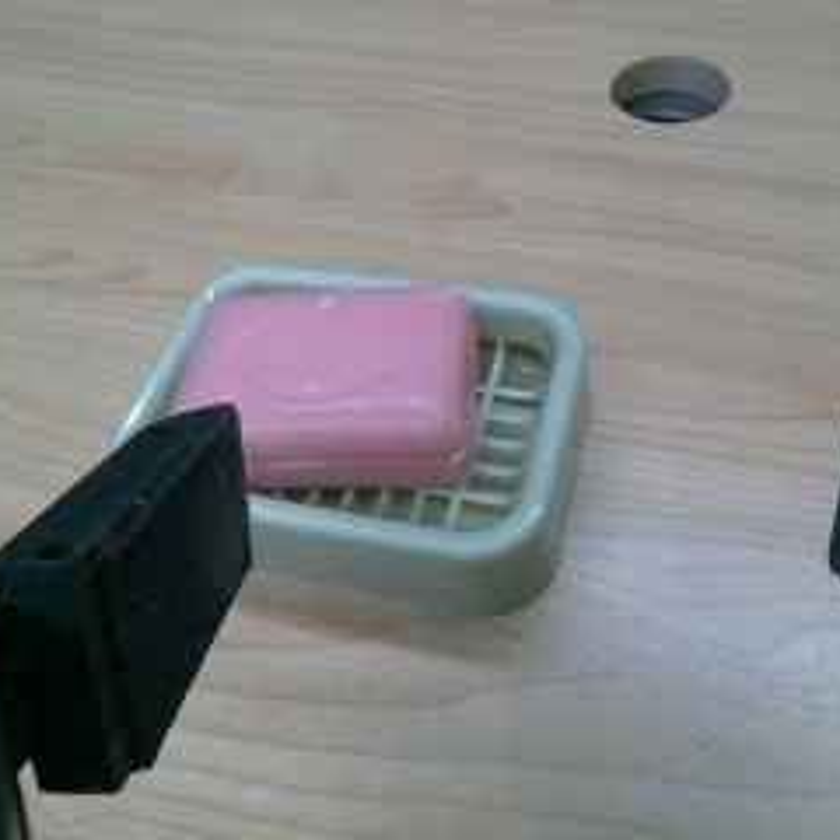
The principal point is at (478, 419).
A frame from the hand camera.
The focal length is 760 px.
### What is the camera-relative position of the pink soap bar, in centimeters, with the axes x right, y down, z forward?
-3.6, -1.4, 19.5

